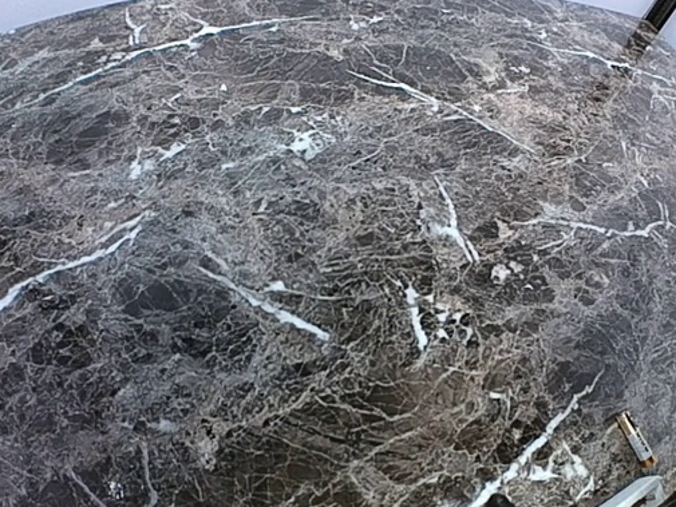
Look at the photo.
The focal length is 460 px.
Operator: Please report the distance between the lens and pixel (633, 228). [millimeters] No need to be exact. Digits only.
Robot: 338
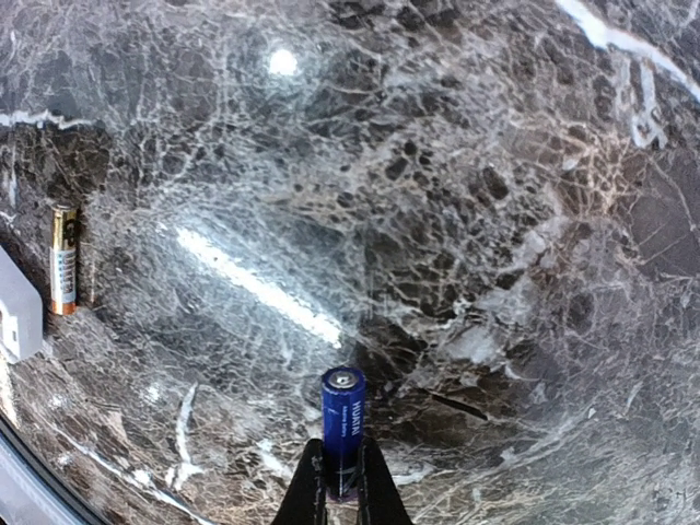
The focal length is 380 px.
Operator: Please report the distance between the lens and pixel (55, 92). [millimeters] No need to be exact. Digits only.
Robot: 104
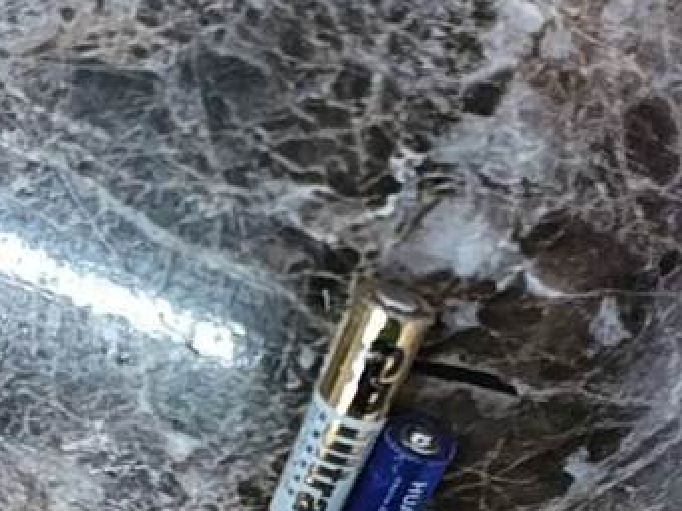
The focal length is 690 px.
Operator: Please report the distance between the lens and pixel (11, 314). [millimeters] No need to be exact. Digits only.
Robot: 98
